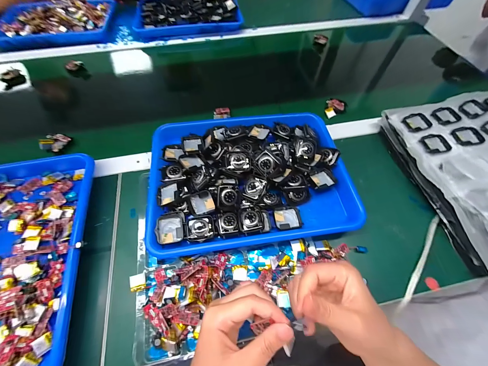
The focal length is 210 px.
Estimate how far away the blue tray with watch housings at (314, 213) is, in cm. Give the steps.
Edge pixels: (145, 234), (362, 202)
Physical size: about 38.4 cm
Apparent size = sqrt((362 - 145)^2 + (234 - 202)^2) = 219 px
Depth = focal length * physical size / apparent size = 210 * 38.4 / 219 = 36.8 cm
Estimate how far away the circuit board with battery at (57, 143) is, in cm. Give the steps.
Edge pixels: (38, 141), (72, 141)
Physical size: about 6.8 cm
Apparent size = 72 - 38 = 34 px
Depth = focal length * physical size / apparent size = 210 * 6.8 / 34 = 42.0 cm
